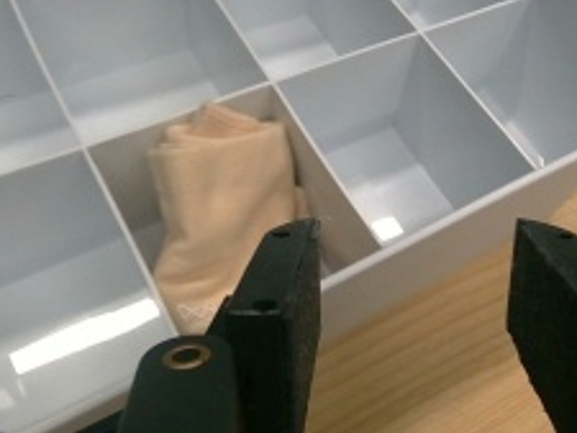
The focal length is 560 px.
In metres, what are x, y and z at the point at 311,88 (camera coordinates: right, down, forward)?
(0.009, -0.045, 0.199)

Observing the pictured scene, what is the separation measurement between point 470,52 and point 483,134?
0.054m

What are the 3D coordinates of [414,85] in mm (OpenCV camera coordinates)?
(51, -52, 219)

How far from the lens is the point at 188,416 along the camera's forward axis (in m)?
0.060

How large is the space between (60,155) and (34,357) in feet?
0.235

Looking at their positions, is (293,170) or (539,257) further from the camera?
(293,170)

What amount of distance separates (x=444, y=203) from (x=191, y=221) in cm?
11.2

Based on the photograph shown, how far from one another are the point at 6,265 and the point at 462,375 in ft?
0.533

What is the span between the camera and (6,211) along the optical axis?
0.583ft

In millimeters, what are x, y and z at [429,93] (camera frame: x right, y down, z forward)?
(55, -48, 212)

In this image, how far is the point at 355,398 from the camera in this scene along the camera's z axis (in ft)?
0.633

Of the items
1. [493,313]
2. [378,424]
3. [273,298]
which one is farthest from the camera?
[493,313]

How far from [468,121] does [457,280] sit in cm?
6.3

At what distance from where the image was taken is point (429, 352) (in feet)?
0.661

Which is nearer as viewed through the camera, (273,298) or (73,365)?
(273,298)

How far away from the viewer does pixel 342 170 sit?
23.7 cm

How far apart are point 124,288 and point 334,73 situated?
107 millimetres

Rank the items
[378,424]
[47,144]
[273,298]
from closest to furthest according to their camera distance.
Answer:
[273,298] → [378,424] → [47,144]

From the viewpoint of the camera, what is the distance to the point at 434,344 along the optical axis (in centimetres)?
20.3

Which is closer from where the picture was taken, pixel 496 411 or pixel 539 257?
pixel 539 257

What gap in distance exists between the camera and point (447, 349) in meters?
0.202

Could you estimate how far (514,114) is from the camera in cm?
25.1

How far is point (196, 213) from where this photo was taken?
0.170 metres
